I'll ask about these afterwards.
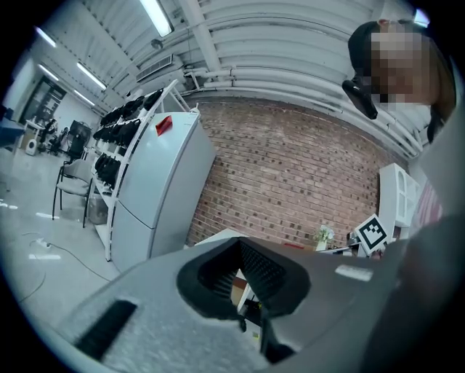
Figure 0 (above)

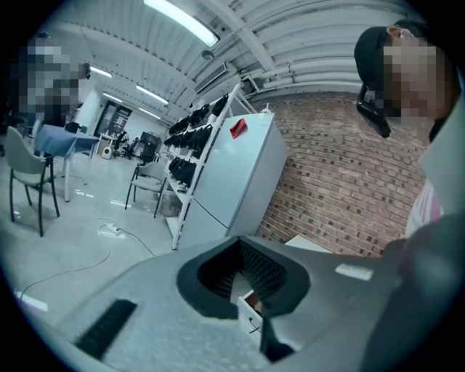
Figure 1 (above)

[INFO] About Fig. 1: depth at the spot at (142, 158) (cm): 378.8
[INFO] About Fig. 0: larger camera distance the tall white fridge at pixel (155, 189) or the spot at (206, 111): spot at (206, 111)
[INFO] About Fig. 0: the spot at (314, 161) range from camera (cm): 105.0
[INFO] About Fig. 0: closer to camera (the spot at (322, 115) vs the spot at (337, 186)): spot at (337, 186)
